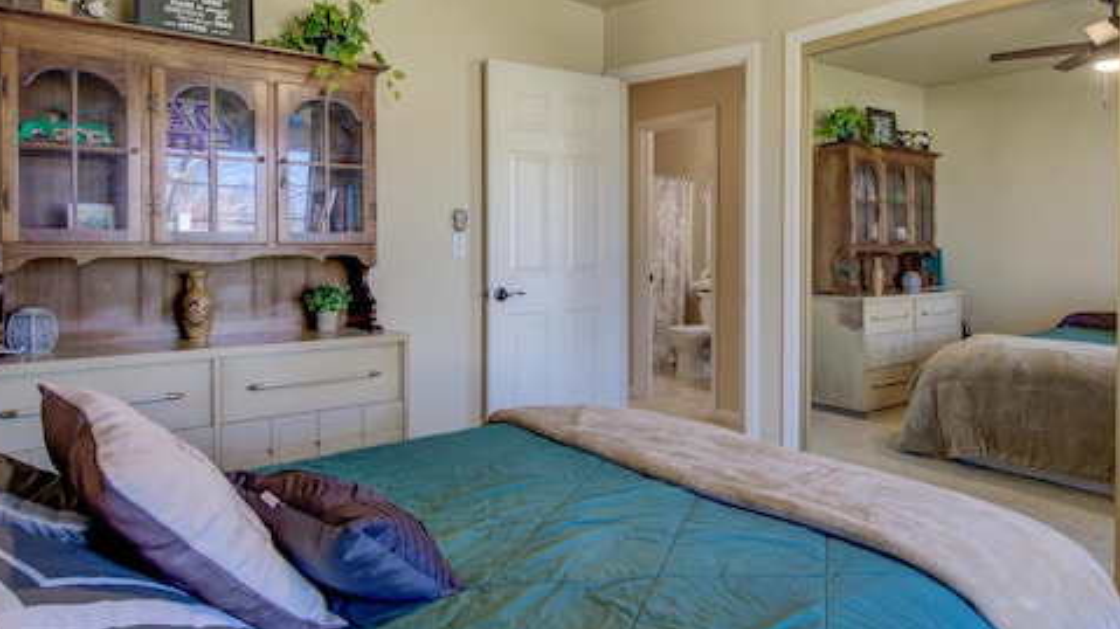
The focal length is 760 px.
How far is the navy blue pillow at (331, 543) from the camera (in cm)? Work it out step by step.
Opposite edges: (240, 471), (435, 600)
Actual size ≈ 34.3 cm
Apparent size = √((435 − 240)² + (600 − 471)²) = 234 px
Distance = focal length × actual size / apparent size = 760 × 34.3 / 234 = 111.4 cm
